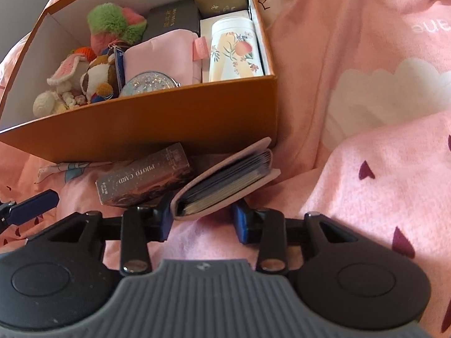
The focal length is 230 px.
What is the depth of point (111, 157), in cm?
23.9
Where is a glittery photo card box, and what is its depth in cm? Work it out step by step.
Location: (143, 179)
Edges: (135, 160), (151, 198)
Size in pixels = √((151 − 135)² + (198 − 160)²) = 41 px
True size ≈ 3.6 cm
Depth = focal length × true size ÷ size in pixels = 230 × 3.6 ÷ 41 = 20.2 cm
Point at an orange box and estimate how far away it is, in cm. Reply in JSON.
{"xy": [146, 123], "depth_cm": 16.0}
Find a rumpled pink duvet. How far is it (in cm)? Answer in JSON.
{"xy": [380, 89], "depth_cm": 16.3}
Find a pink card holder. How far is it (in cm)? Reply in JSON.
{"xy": [227, 179], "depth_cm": 12.0}
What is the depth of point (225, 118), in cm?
15.2
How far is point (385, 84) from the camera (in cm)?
15.9
